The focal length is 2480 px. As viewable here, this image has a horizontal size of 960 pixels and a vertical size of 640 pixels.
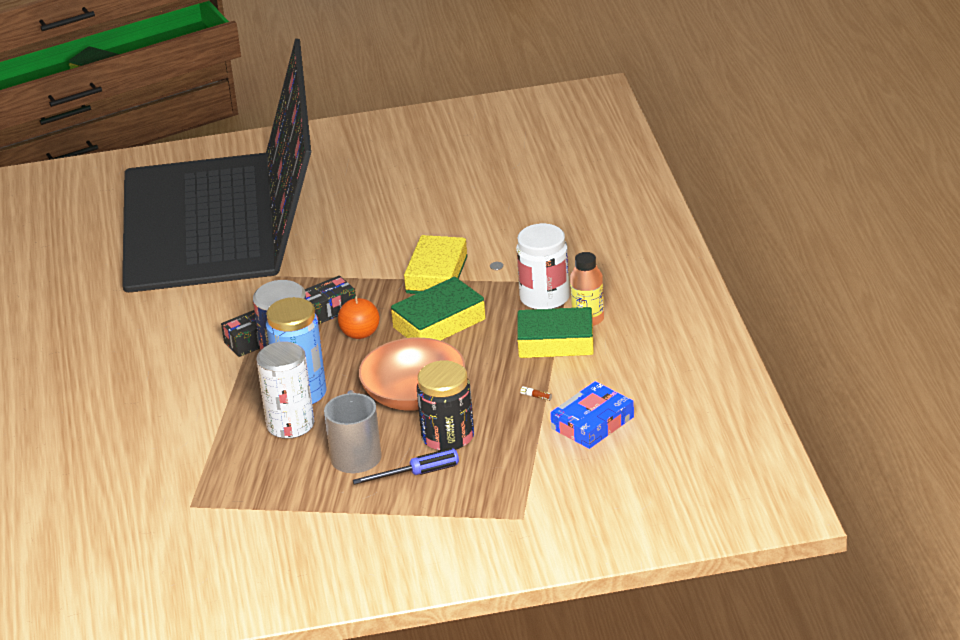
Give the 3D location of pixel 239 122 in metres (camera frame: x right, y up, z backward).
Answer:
(-0.512, 0.421, -5.288)

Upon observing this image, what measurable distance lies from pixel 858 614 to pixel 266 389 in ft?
3.640

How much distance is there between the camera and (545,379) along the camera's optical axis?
11.346ft

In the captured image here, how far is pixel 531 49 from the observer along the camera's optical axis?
17.921 ft

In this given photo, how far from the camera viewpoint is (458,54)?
5.466 m

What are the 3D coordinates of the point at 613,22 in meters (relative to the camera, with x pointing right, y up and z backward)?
(0.298, 0.664, -5.538)

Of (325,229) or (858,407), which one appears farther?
(858,407)

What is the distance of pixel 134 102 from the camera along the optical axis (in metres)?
5.166

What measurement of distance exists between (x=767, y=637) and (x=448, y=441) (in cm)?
81.0

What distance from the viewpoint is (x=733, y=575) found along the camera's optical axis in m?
4.000

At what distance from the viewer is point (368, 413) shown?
131.13 inches

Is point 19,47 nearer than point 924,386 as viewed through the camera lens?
No

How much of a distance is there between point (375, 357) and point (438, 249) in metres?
0.277

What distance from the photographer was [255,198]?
12.711 ft

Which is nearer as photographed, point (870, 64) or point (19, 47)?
point (19, 47)

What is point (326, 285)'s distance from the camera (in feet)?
11.880

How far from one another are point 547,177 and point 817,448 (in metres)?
0.741
